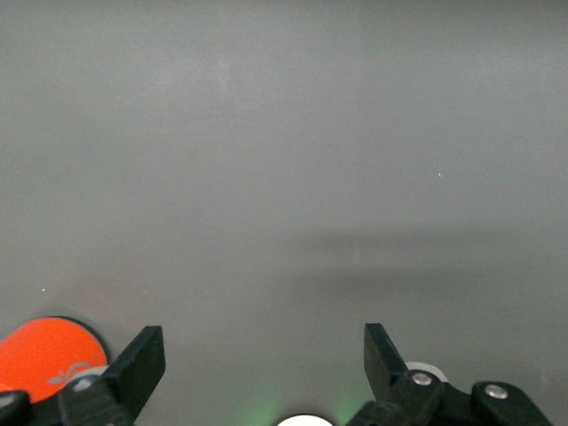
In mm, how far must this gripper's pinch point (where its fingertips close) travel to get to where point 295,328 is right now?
480

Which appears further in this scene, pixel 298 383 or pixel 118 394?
pixel 298 383

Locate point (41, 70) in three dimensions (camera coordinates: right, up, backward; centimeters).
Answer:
(-38.5, 22.9, -53.5)

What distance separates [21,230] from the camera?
0.591 metres

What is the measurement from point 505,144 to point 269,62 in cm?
39.8

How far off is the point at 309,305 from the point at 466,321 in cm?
28.5

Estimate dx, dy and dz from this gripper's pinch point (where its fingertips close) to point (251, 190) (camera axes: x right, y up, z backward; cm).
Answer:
(-4.8, 10.6, -40.6)

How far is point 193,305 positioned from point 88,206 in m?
0.249

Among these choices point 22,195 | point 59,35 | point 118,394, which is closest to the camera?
point 118,394

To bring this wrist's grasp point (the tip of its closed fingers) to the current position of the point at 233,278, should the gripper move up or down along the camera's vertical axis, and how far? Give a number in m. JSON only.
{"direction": "down", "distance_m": 0.045}

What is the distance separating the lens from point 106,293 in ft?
2.015

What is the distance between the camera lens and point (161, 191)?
1.881 ft

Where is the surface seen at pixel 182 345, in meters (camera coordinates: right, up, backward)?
(-0.193, -0.239, -0.635)

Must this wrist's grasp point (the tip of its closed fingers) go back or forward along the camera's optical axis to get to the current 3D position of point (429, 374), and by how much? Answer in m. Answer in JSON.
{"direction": "back", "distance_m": 0.045}

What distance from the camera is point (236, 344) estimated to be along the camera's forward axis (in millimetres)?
632

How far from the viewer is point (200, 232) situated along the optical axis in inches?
23.13

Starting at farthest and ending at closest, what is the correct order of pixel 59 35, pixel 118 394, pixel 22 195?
pixel 22 195 → pixel 59 35 → pixel 118 394

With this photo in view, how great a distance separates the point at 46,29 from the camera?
20.56 inches

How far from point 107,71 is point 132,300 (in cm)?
38.7

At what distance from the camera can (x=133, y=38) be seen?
0.523 meters

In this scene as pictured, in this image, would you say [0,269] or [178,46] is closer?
[178,46]

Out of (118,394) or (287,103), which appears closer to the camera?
(118,394)

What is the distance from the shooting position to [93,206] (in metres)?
0.580

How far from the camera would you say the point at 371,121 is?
0.544 meters

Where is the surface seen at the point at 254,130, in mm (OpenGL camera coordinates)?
(-52, 137, -550)

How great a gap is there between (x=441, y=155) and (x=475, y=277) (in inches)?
8.81

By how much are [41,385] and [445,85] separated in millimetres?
784
